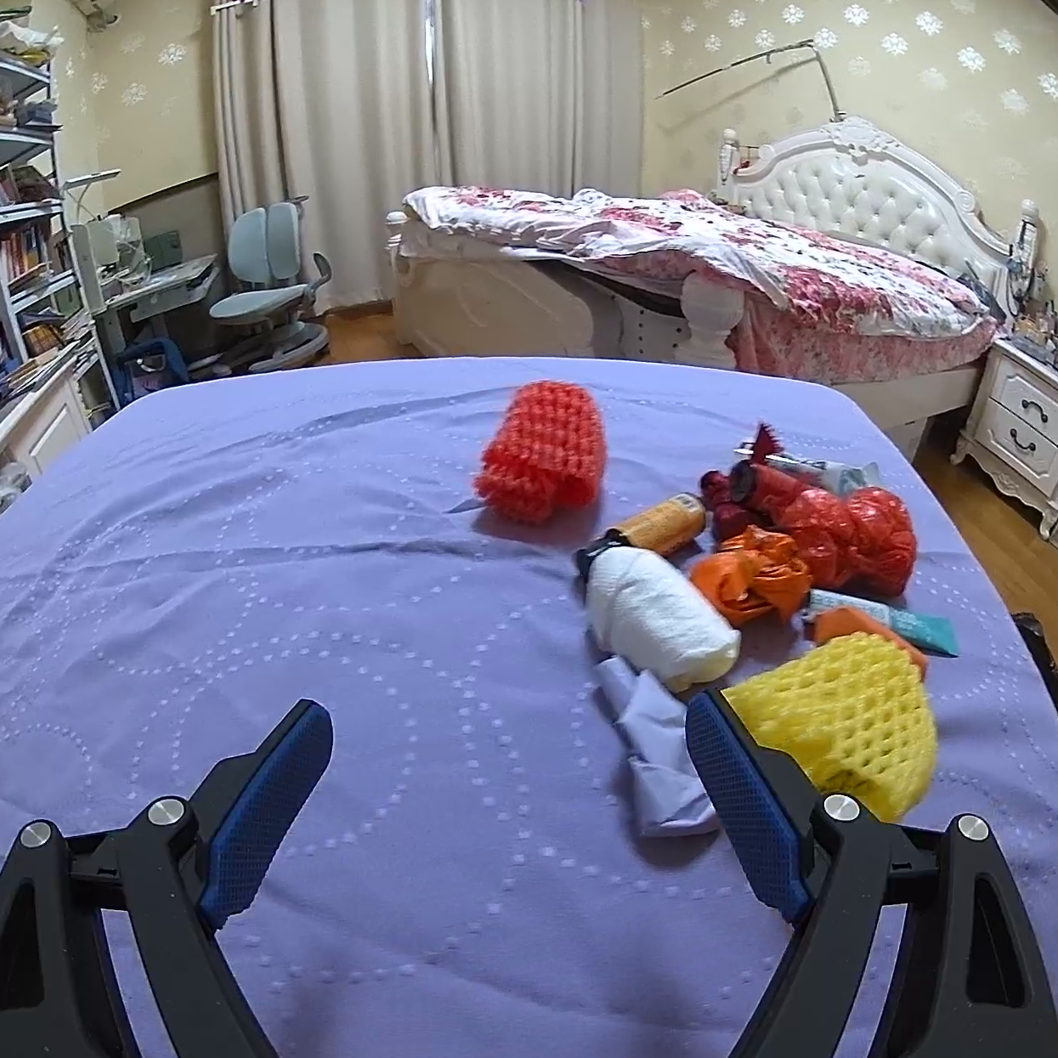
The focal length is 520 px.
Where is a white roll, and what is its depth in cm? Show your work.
Position in the image: (648, 617)
Edges: (624, 657), (690, 582)
Apparent size = sqrt((690 - 624)**2 + (657 - 582)**2) = 100 px
Real size ~ 3.7 cm
Distance from the camera = focal length * real size / apparent size = 520 * 3.7 / 100 = 19.2 cm
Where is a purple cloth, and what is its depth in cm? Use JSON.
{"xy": [464, 920], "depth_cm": 12.9}
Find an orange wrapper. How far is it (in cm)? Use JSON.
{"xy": [756, 574], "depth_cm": 18.8}
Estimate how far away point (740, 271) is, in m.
0.554
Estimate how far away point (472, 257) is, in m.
1.191
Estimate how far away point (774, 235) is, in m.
1.249
